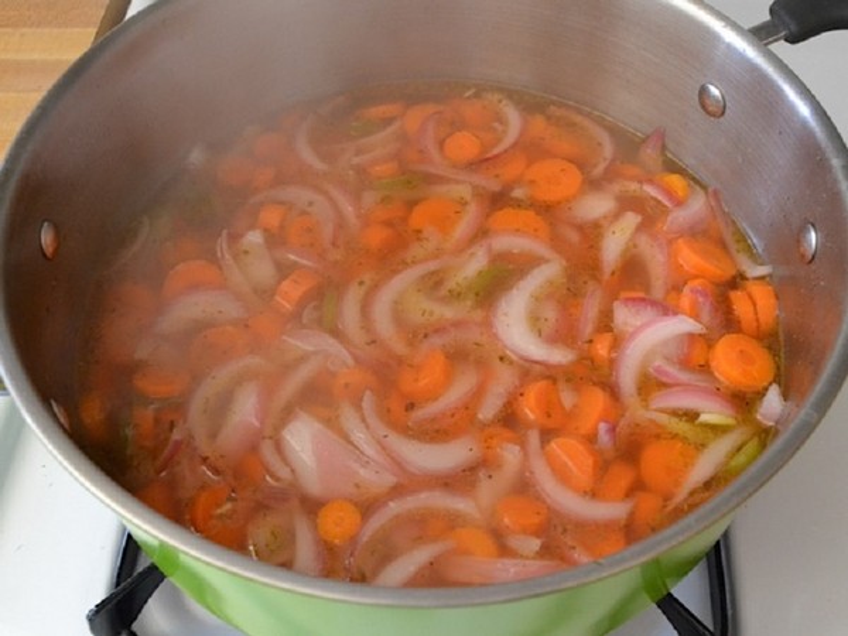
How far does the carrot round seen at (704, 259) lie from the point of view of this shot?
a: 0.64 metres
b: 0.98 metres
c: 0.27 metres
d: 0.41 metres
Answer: a
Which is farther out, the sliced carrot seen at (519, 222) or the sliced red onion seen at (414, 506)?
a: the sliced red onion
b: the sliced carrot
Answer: b
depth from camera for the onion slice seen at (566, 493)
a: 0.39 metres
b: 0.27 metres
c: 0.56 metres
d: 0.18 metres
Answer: c
